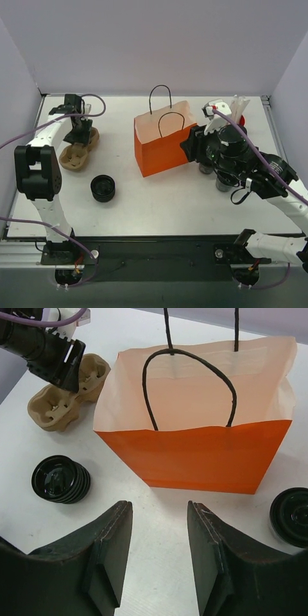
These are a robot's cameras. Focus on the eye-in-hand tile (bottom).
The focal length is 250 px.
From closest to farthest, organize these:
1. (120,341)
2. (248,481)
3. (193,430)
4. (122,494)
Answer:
(193,430)
(248,481)
(122,494)
(120,341)

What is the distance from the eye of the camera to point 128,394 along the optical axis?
1.122 feet

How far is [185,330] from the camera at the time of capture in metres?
0.661

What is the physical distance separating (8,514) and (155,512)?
0.339 m

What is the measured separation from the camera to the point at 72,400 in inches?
22.52

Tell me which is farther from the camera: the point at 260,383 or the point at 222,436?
the point at 260,383

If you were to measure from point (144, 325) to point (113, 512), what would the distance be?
2.328 feet

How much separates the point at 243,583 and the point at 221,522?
5.0cm

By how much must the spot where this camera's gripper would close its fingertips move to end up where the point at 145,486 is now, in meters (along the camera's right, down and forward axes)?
(-0.018, 0.032, 0.379)

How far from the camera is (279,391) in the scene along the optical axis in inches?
10.67

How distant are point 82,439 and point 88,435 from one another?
0.68 inches

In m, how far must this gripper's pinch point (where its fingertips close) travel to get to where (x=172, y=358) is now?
0.224

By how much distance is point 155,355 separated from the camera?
30.8 cm

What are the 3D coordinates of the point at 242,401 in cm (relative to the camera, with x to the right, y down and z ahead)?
(12.7, -8.7, 35.8)

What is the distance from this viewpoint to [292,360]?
10.56 inches

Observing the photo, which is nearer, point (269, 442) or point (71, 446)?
point (269, 442)

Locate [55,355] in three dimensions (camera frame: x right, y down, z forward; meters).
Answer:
(-0.183, -0.199, 0.469)

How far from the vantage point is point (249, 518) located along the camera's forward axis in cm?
46.2

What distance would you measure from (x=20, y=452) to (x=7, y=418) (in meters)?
0.126

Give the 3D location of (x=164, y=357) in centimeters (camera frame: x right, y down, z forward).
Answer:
(1.3, -13.2, 31.5)

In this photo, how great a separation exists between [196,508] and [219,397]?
278 mm

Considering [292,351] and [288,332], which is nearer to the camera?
[292,351]

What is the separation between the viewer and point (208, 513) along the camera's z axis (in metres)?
0.112

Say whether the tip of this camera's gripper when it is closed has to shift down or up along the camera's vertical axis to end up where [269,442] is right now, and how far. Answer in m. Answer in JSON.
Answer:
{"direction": "up", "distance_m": 0.039}

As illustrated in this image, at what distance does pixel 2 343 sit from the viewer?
0.384 metres

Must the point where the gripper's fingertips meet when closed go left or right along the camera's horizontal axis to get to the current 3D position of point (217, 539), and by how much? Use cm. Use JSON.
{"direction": "right", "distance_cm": 2.0}

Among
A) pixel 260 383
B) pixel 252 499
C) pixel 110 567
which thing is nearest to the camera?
pixel 110 567
